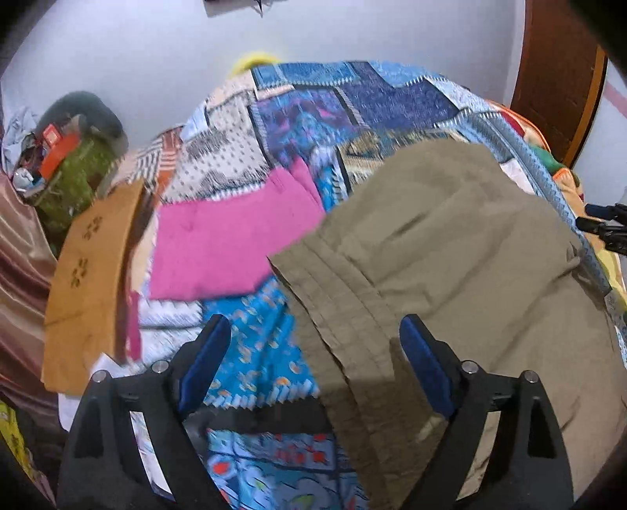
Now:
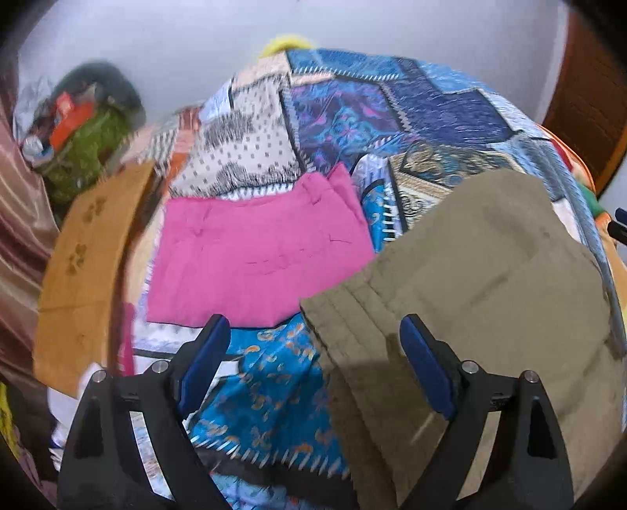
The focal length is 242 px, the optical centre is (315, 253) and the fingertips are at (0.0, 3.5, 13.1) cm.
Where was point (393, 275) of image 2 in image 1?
[338, 228]
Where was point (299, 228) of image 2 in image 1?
[269, 213]
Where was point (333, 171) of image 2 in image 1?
[293, 164]
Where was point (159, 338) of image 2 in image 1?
[162, 313]
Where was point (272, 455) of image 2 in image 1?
[258, 397]
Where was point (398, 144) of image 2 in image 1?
[345, 135]
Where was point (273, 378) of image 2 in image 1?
[255, 330]
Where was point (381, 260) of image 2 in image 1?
[328, 219]
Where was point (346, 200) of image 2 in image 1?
[304, 185]
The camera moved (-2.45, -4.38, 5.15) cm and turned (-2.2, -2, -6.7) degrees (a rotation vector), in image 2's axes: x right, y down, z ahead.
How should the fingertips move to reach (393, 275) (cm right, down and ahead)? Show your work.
Match in image 1: (338, 228)
Lens distortion: small
Without the rotation = (338, 228) rotated by (2.2, 2, 6.7) degrees = (350, 222)
Disparity in y = 222 - 275 = -53 px
Pixels from centre = 222 - 253 = -31 px
Depth = (focal length × move down - pixels from centre × move ahead) / disparity = (242 × (-4.38) - (-31) × 5.15) / (-53) = (-1059.96 - (-159.65)) / (-53) = -900.31 / (-53) = 17.0 cm
Right of the camera ≈ 5.7 cm
Down from the camera ≈ 1.6 cm
Offset = (right, down, depth) - fingertips = (5.7, 1.6, 17.0) - (0.0, 3.5, 13.1) = (5.7, -1.9, 3.9) cm
Between the fingers? no
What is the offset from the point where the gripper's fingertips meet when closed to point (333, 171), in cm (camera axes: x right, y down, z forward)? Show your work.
Match in image 1: (293, 164)
Lens distortion: small
Without the rotation = (293, 164) rotated by (2.2, 2, 6.7) degrees = (312, 152)
Disparity in x = 312 - 333 = -21 px
Pixels from centre = 312 - 315 = -3 px
Depth = (focal length × move right - pixels from centre × move ahead) / disparity = (242 × (-2.45) - (-3) × 5.15) / (-21) = (-592.9 - (-15.45)) / (-21) = -577.45 / (-21) = 27.5 cm
Right of the camera ≈ 2.1 cm
Down from the camera ≈ -9.6 cm
Offset = (right, down, depth) - fingertips = (2.1, -9.6, 27.5) - (0.0, 3.5, 13.1) = (2.1, -13.1, 14.4) cm
Between the fingers? no
